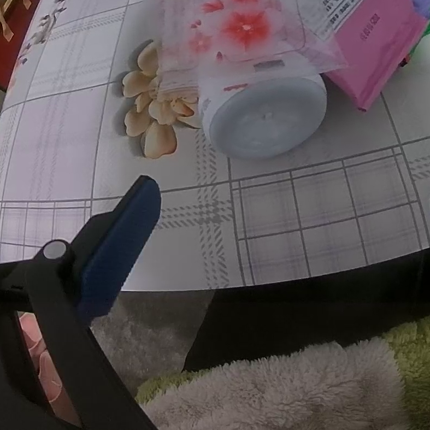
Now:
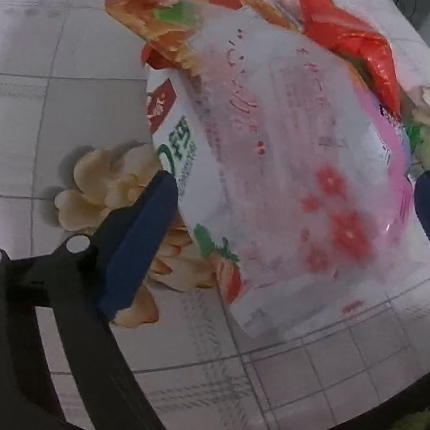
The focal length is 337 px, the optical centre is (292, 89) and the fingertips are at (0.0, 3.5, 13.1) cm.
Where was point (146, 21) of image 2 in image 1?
out of view
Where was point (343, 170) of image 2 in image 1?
out of view
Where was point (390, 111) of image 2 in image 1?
out of view
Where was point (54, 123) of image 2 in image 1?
[128, 33]
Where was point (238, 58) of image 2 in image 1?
out of view
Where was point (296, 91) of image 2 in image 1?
out of view
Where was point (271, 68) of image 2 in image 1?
out of view
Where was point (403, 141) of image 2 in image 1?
out of view
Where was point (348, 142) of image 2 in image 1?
out of view
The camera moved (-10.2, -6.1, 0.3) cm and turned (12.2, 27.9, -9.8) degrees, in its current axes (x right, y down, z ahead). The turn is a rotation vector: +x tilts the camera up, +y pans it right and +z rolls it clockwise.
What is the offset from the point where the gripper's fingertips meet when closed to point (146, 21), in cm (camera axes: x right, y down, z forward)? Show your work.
In image 1: out of view, so can't triangulate
Depth ~ 14.8 cm
Right of the camera ~ -7.0 cm
Down from the camera ~ -3.3 cm
Offset = (right, down, depth) - fingertips = (-7.0, -3.3, 14.8) - (0.0, 3.5, 13.1) = (-7.0, -6.8, 1.7) cm
If I closed now, would that point be between the fingertips? no
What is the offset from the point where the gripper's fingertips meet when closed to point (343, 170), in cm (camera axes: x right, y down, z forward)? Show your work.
In image 1: out of view, so can't triangulate
Depth ~ 13.5 cm
Right of the camera = (x - centre x) * depth / focal length = (343 - 292) * 13.5 / 337 = 2.0 cm
Down from the camera = (y - centre y) * depth / focal length = (170 - 89) * 13.5 / 337 = 3.2 cm
Offset = (right, down, depth) - fingertips = (2.0, 3.2, 13.5) - (0.0, 3.5, 13.1) = (2.0, -0.3, 0.4) cm
If I closed now, would that point be between the fingertips? maybe
